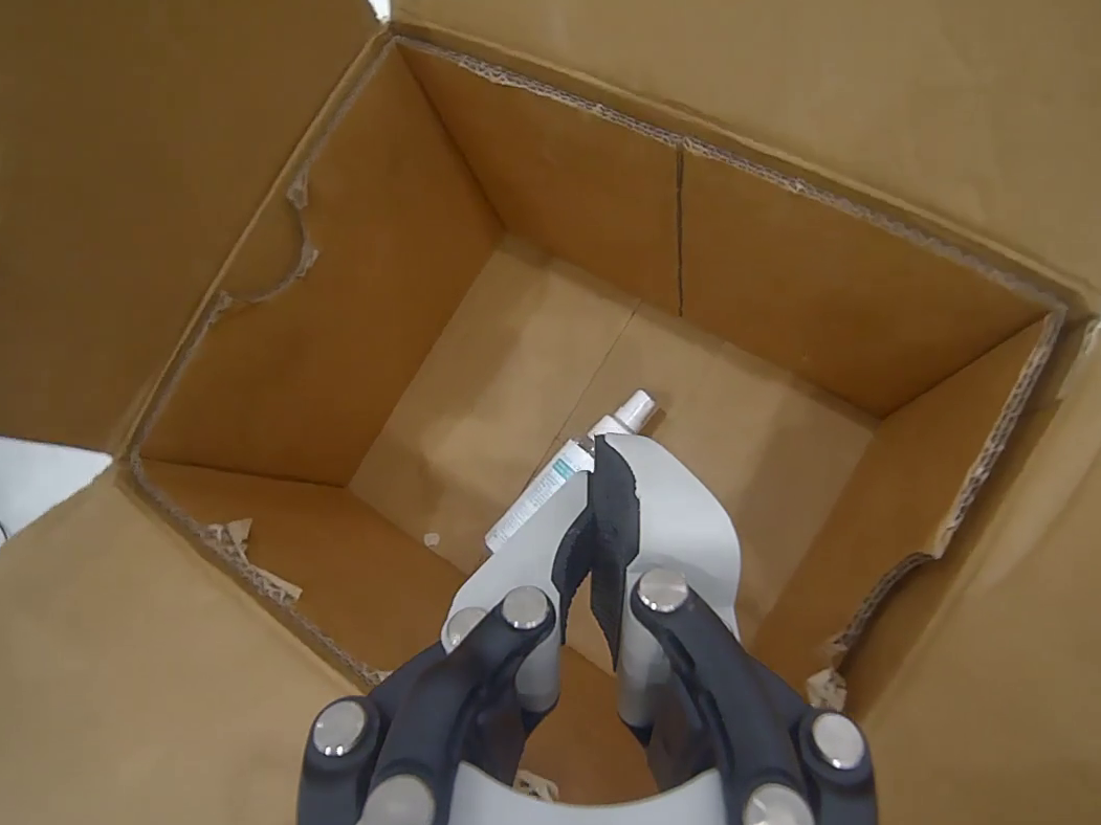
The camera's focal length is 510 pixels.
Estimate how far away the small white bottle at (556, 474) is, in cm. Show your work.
Real size: about 13.2 cm
Opposite edges: (486, 534), (651, 395)
Apparent size = sqrt((651 - 486)^2 + (534 - 395)^2) = 216 px
Distance = focal length * real size / apparent size = 510 * 13.2 / 216 = 31.2 cm
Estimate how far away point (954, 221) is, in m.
0.15
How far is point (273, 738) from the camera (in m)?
0.16
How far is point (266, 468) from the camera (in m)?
0.28
